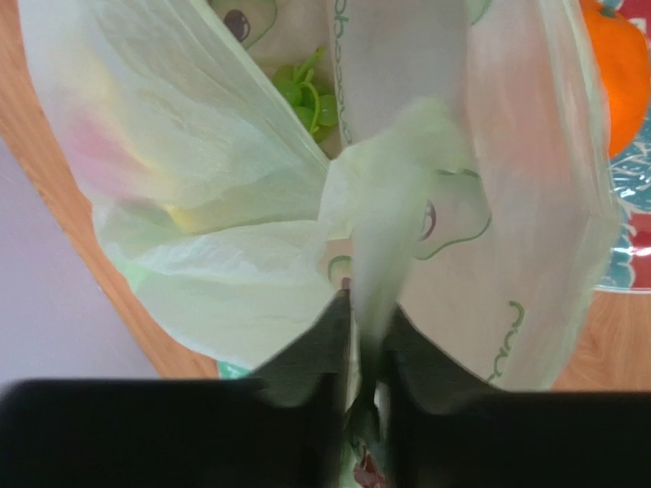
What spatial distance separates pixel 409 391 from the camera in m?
0.068

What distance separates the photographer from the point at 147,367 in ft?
1.973

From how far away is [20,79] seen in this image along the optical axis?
1.474 feet

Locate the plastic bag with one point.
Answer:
(224, 203)

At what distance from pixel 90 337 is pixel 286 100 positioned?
0.425 m

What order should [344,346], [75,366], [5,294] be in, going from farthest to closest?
1. [75,366]
2. [5,294]
3. [344,346]

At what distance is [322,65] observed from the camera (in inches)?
11.07

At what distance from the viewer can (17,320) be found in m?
0.501

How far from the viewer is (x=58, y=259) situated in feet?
1.769

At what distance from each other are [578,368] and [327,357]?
280 millimetres

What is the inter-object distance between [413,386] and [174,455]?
0.048 m

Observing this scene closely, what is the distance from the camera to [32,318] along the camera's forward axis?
51.2 cm

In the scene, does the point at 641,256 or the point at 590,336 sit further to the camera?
the point at 590,336

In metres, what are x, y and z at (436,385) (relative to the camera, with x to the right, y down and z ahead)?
(0.018, 0.024, 0.071)

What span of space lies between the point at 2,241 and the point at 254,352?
1.289 feet

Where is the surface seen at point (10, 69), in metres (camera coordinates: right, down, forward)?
(-0.299, -0.167, 0.450)

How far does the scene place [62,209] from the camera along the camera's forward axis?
20.76 inches

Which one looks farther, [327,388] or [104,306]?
[104,306]
